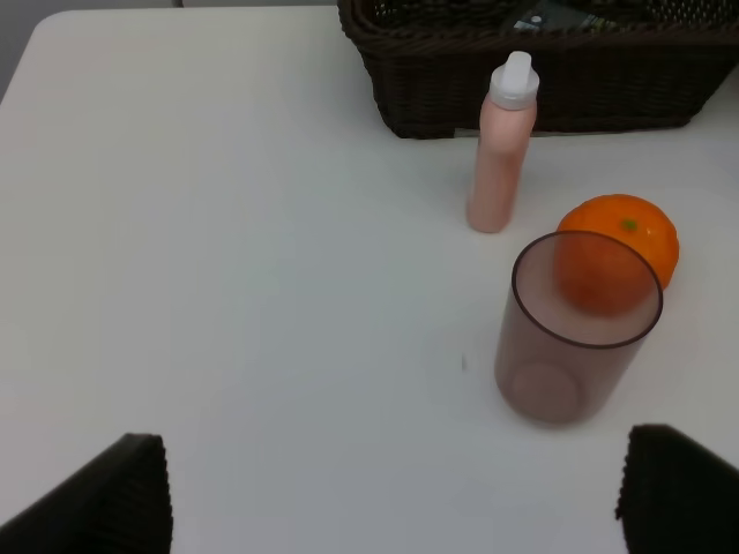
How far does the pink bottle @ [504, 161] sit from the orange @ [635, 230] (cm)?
about 8.8 centimetres

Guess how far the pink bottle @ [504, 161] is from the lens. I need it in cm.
about 43.5 centimetres

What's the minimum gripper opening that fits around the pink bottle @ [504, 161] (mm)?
about 30 millimetres

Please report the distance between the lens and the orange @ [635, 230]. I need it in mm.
about 418 millimetres

